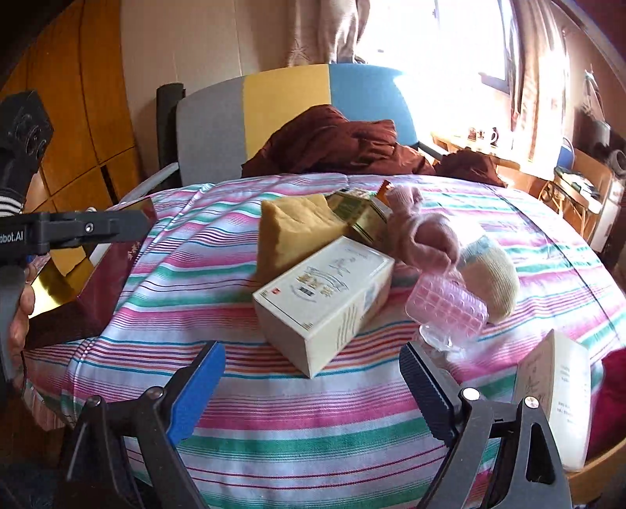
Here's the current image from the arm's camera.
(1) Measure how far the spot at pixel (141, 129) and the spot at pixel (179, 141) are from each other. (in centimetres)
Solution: They're about 55.6 centimetres apart.
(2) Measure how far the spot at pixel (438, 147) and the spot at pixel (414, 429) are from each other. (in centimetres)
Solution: They're about 99.4 centimetres apart.
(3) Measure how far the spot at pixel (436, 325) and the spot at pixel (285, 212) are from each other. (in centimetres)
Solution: They're about 14.8 centimetres apart.
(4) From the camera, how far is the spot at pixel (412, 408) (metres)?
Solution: The spot at pixel (412, 408) sits about 0.130 metres away.
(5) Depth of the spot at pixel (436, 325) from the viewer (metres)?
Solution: Around 0.154 metres.
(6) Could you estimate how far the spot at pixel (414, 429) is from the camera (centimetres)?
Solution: 12.0 centimetres or so.
